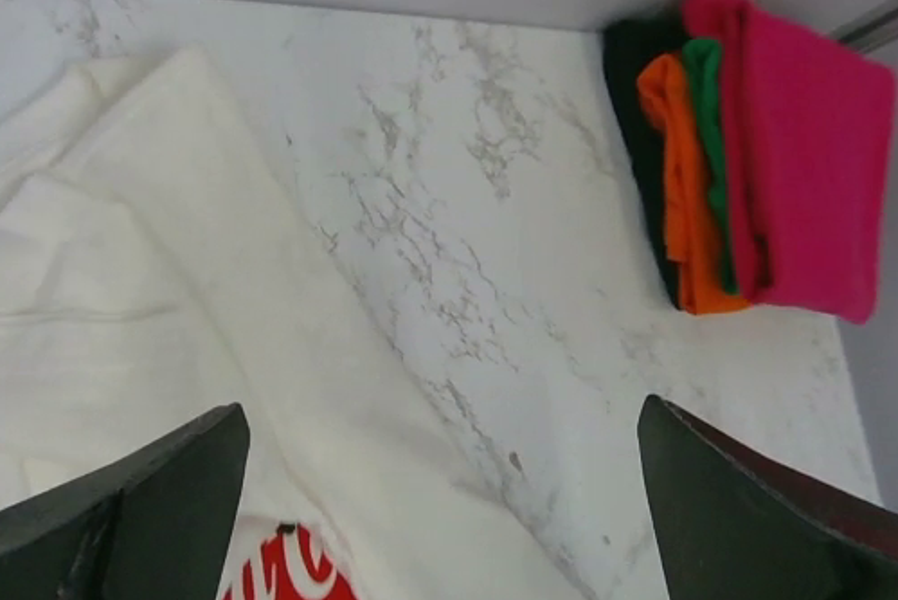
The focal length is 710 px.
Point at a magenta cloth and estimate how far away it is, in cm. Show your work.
Location: (807, 107)
Edge pixels: (783, 21), (845, 317)
Size in the image = √((845 - 783)² + (317 - 21)²) = 302 px
Real size ≈ 23.9 cm
Depth = focal length · real size / size in the image = 710 · 23.9 / 302 = 56.2 cm
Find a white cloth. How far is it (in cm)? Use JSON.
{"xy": [135, 283], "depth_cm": 37.4}
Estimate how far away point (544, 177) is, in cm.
52.9
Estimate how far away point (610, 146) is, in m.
0.570
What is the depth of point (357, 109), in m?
0.459
